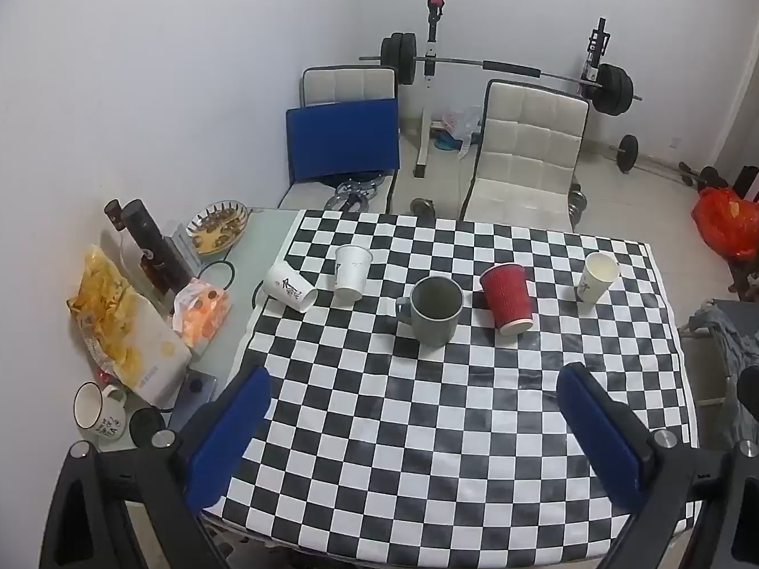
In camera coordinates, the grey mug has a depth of five hundred seventy-three millimetres.
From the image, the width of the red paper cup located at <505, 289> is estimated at seventy-four millimetres.
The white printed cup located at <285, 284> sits five hundred eighty-five millimetres from the camera.
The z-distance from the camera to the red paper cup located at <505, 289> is five hundred seventy-two millimetres.
